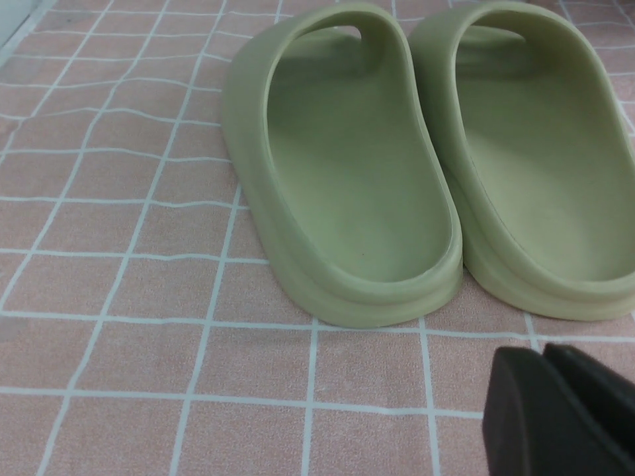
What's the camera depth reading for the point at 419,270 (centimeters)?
26.2 centimeters.
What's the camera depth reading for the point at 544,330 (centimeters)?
26.7 centimeters.
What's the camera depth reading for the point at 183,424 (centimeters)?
23.3 centimeters.
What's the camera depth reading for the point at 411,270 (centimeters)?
26.4 centimeters.
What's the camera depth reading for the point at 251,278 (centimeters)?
28.9 centimeters.
